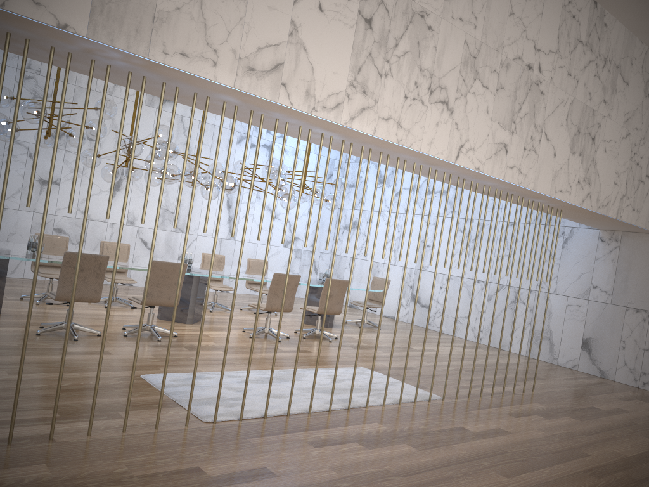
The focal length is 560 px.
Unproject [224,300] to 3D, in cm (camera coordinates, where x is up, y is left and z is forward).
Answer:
(-120, 210, 1175)

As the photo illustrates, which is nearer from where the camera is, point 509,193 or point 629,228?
point 509,193

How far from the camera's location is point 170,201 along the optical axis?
1214 centimetres

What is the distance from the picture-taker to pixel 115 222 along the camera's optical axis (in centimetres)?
1144

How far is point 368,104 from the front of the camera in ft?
15.5

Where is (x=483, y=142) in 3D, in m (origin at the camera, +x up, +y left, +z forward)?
(1.03, -1.63, 5.79)

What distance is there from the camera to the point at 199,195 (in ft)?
41.2

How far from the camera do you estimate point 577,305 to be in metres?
9.95

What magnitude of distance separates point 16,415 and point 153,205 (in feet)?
27.3

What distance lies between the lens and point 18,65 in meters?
10.1

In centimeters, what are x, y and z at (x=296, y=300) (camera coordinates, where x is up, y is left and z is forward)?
(-142, 69, 1402)

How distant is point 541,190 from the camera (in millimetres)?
6592

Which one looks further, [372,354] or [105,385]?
[372,354]

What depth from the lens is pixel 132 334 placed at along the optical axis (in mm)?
7148

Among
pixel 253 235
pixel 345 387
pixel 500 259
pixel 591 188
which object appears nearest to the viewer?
pixel 345 387

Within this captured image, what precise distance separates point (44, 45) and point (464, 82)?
3.71m

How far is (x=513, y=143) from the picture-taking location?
6.13m

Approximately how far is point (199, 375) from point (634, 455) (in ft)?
13.9

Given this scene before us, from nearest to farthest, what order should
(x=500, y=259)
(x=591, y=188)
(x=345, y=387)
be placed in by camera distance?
(x=345, y=387), (x=591, y=188), (x=500, y=259)

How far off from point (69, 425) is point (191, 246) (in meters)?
8.79

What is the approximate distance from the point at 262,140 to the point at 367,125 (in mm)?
9028

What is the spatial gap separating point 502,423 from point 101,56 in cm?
490

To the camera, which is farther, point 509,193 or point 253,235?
point 253,235
